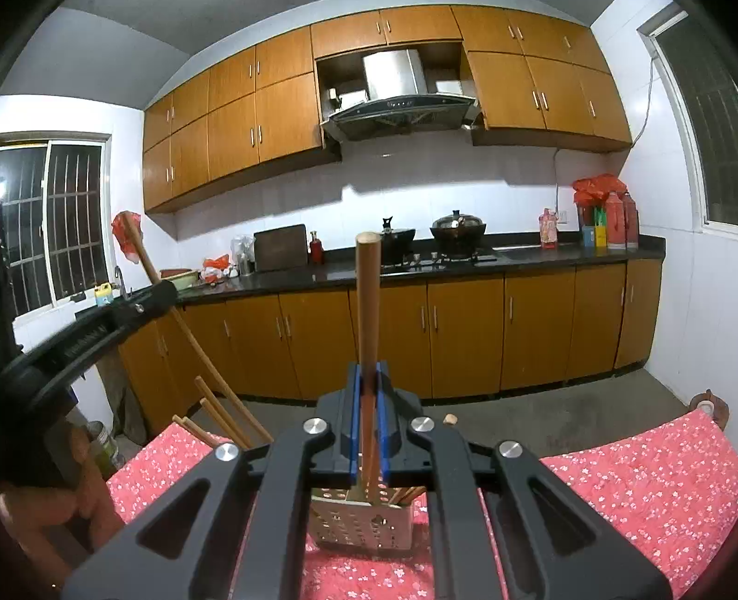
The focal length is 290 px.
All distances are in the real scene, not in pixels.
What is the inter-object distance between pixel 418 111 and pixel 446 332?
1.186 metres

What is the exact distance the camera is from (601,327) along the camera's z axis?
1205 mm

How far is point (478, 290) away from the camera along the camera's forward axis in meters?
1.284

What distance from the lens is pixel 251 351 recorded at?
1.588 metres

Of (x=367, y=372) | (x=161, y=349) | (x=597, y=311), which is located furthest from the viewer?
(x=161, y=349)

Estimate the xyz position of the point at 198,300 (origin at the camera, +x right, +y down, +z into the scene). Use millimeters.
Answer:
(-1074, 5, 1568)

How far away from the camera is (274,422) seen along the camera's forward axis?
1499 mm

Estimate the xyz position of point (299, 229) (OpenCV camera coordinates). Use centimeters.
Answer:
(-48.4, -49.2, 190.8)

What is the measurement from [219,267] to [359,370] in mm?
2252

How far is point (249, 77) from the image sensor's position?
1.330 metres

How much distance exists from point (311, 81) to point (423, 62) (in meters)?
0.763

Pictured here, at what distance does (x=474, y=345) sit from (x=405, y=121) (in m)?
1.312

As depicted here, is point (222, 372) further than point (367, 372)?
Yes

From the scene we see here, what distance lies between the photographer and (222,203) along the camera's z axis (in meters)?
1.997

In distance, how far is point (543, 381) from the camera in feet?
4.486

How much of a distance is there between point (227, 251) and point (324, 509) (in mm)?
2240

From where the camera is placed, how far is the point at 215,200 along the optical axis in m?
2.000

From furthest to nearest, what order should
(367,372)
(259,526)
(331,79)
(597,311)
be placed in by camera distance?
(331,79)
(597,311)
(367,372)
(259,526)

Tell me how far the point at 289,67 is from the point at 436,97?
93.9 cm

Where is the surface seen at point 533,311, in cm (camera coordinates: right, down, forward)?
(82.5, 5.5, 126.0)

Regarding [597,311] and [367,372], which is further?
[597,311]

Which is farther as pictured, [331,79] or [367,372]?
[331,79]

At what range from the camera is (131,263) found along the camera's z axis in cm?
163.2
